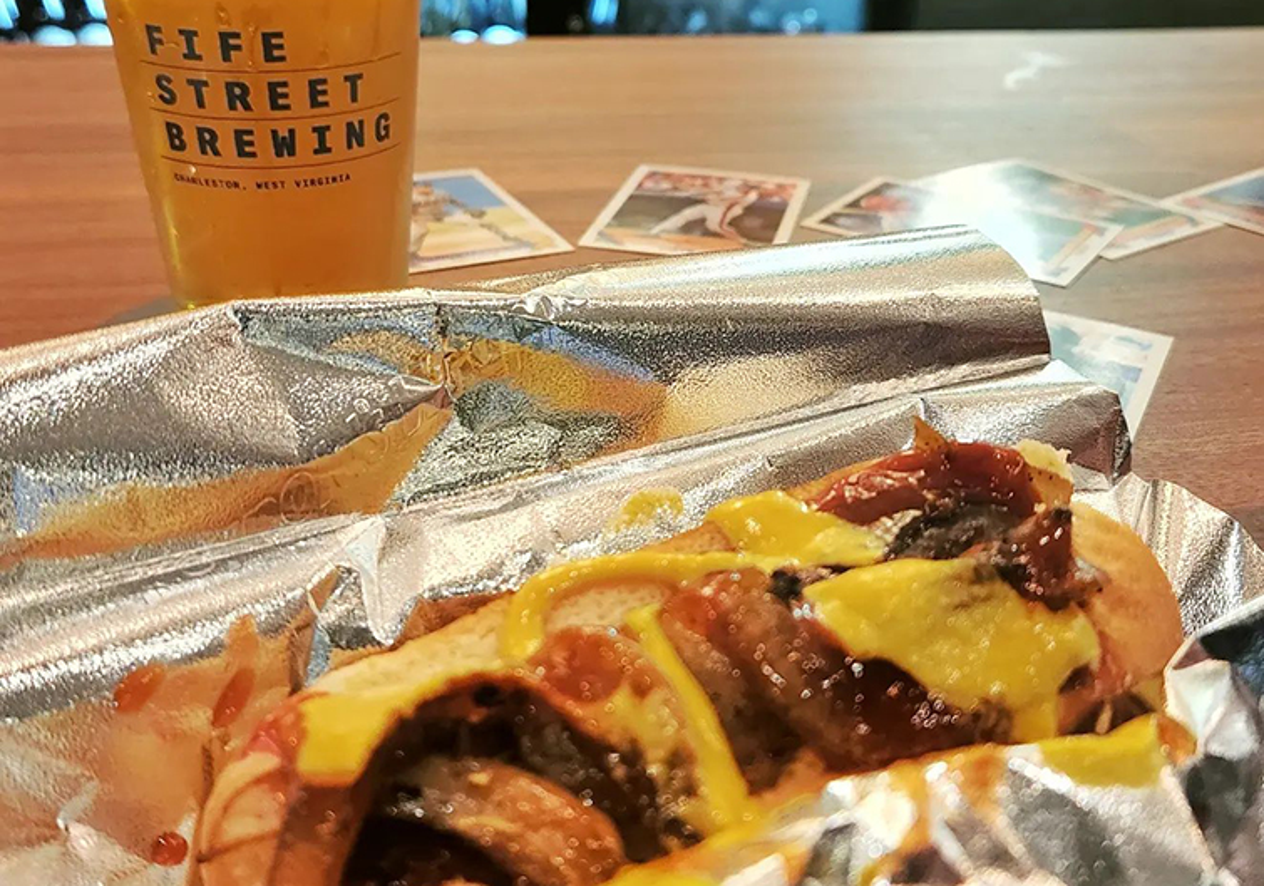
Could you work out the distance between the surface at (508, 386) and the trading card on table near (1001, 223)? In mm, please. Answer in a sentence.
A straight line from the surface at (508, 386) to the trading card on table near (1001, 223) would be 219 millimetres long.
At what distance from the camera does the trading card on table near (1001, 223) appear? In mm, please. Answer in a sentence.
In camera coordinates, the trading card on table near (1001, 223) has a depth of 557 millimetres.
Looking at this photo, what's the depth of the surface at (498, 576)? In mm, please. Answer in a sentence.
From the lens, the surface at (498, 576) is about 361 millimetres away.
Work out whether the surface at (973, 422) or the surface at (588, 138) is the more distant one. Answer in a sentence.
When the surface at (973, 422) and the surface at (588, 138) are compared by camera distance, the farther is the surface at (588, 138).
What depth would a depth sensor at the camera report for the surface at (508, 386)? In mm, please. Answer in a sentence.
Judging by eye, the surface at (508, 386) is 396 millimetres from the camera.
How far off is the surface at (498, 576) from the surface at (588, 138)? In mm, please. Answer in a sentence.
Between the surface at (588, 138) and the surface at (498, 576), the distance is 282 millimetres.
